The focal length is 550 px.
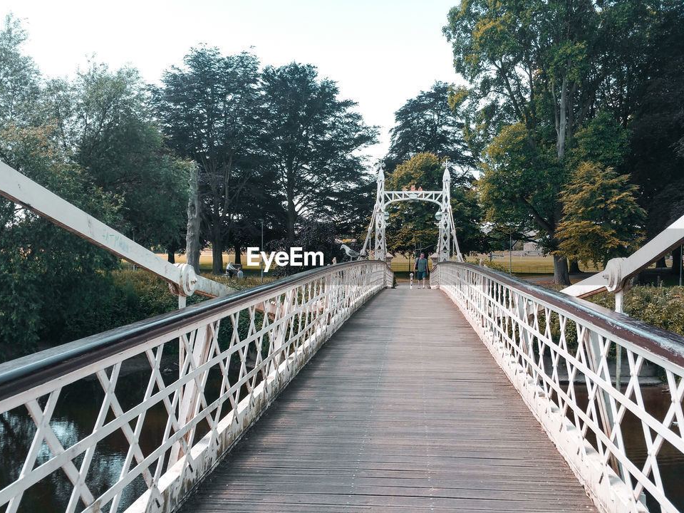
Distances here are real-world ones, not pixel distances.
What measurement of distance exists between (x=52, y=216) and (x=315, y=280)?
4100 millimetres

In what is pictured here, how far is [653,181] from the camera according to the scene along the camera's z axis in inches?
1047

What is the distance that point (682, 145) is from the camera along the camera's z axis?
20.6m

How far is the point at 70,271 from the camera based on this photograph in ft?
54.6

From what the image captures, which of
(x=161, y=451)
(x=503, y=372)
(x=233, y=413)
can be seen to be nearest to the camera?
(x=161, y=451)

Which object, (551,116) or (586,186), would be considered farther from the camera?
(551,116)

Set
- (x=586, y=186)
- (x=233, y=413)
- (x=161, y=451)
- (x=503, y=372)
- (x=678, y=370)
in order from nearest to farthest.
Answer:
(x=678, y=370), (x=161, y=451), (x=233, y=413), (x=503, y=372), (x=586, y=186)

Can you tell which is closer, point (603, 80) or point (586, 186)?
point (586, 186)

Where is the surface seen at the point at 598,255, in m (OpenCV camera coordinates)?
(10.20, -0.04, 21.63)

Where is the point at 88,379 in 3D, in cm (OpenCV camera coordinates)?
(-747, 363, 1670)

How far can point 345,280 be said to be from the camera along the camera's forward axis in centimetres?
954

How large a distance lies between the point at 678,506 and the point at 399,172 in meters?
29.3

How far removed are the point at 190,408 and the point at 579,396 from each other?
42.8ft

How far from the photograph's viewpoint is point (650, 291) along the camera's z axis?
1792 centimetres

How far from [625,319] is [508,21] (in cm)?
2442

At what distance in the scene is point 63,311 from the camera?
17.2 m

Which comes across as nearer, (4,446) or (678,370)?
(678,370)

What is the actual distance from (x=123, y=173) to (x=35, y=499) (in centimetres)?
1340

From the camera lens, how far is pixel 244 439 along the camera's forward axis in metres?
3.58

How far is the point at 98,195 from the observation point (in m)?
17.6

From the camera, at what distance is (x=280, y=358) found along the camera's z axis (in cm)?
506

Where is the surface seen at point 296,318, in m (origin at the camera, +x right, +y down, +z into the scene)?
(-1.03, 1.39, 12.58)

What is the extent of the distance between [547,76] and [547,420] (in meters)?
24.4
